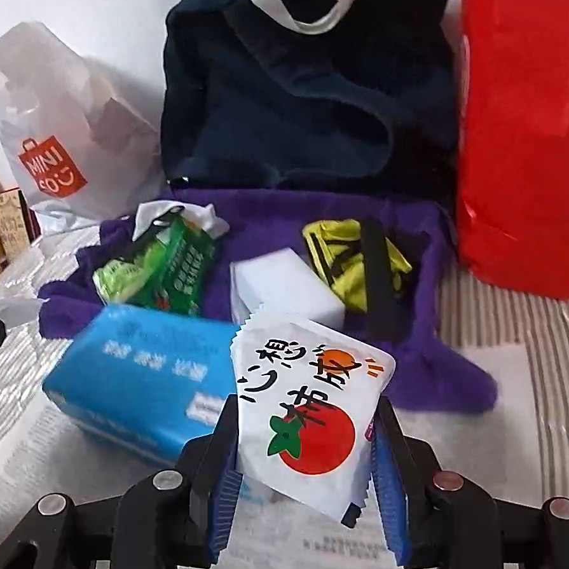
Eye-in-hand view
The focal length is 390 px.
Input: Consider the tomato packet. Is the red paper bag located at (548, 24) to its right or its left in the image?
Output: right
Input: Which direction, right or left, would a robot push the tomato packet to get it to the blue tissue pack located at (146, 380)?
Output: left
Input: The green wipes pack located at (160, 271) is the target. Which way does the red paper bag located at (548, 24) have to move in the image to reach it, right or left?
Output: left
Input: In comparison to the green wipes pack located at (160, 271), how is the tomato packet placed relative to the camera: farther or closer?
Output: closer
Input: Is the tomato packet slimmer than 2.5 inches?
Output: yes
